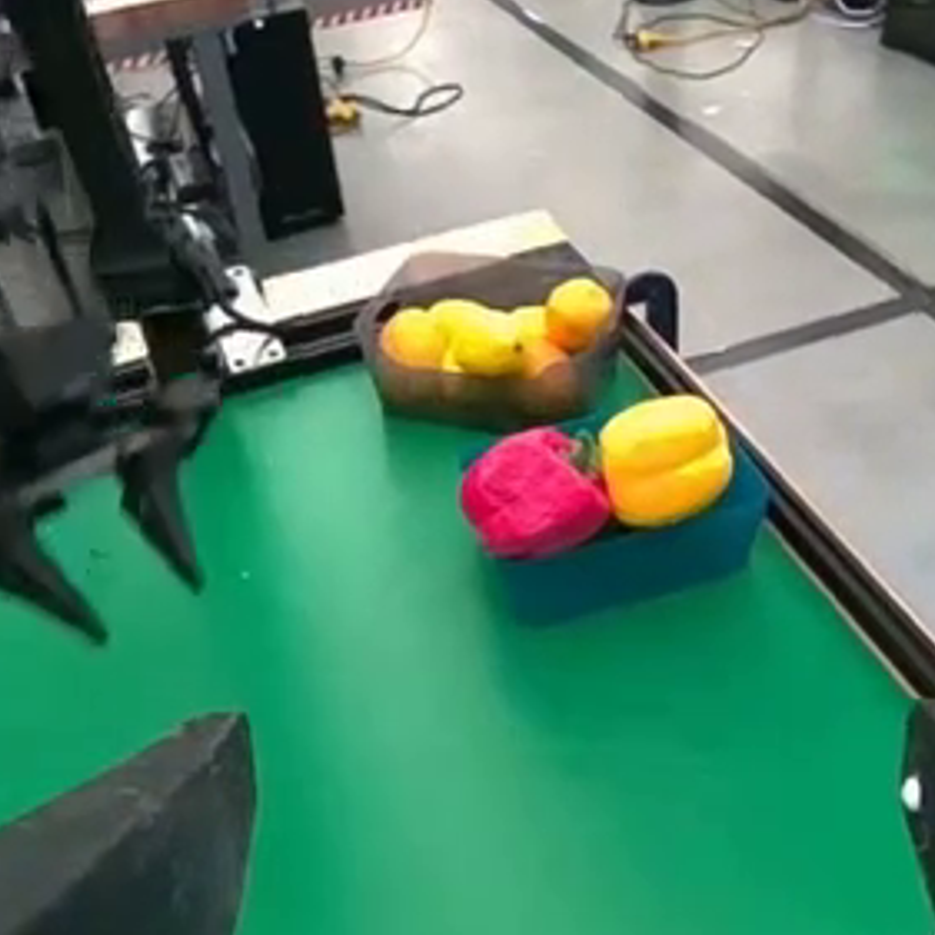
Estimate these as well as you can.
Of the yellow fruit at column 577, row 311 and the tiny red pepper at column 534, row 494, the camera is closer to the tiny red pepper.
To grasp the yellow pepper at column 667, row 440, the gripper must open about 0.080 m.
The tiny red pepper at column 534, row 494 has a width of 0.080 m.
